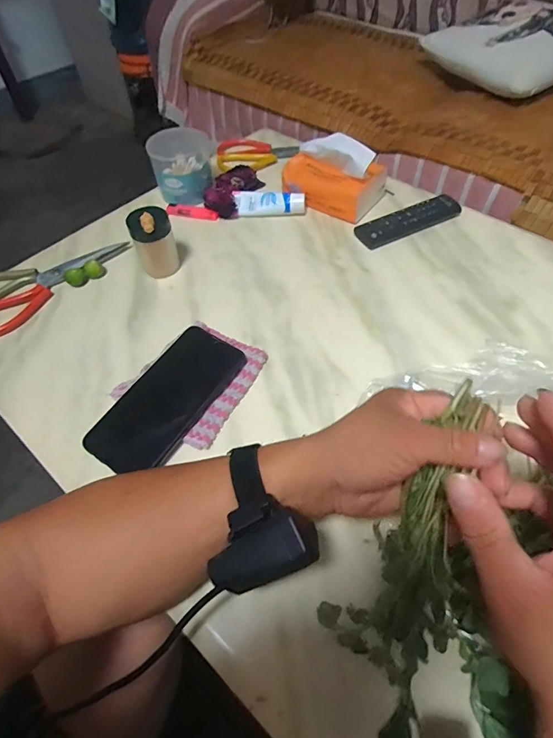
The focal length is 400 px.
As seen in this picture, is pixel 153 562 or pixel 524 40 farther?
pixel 524 40

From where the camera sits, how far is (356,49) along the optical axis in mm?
1243

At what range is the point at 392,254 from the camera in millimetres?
538

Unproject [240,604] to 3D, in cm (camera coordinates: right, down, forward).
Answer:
(-2.8, 18.3, 32.1)

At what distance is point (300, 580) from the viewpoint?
0.329 m

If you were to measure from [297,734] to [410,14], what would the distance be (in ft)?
6.231

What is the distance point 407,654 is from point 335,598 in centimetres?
6.1

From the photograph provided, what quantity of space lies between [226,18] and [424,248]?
53.77 inches

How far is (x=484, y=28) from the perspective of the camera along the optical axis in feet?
3.315

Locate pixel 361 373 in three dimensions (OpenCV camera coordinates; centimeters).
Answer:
(9.3, 0.4, 43.4)

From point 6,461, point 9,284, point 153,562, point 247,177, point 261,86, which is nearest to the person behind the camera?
point 153,562

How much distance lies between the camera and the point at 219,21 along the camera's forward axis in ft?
4.362

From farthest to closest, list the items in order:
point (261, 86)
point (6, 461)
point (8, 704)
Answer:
point (261, 86) > point (6, 461) > point (8, 704)

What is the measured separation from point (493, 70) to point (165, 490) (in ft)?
4.429

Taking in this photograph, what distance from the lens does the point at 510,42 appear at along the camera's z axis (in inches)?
39.08

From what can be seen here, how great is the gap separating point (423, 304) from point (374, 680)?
378 mm

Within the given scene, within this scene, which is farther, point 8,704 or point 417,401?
point 8,704

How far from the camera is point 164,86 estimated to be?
148.7 centimetres

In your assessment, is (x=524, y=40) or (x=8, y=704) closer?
(x=8, y=704)

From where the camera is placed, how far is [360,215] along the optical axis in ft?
1.895

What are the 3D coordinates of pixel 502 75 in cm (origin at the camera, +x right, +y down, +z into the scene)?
(61.5, -79.6, 103.7)

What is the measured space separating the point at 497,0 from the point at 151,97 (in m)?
1.420

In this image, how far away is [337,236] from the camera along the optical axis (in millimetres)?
563
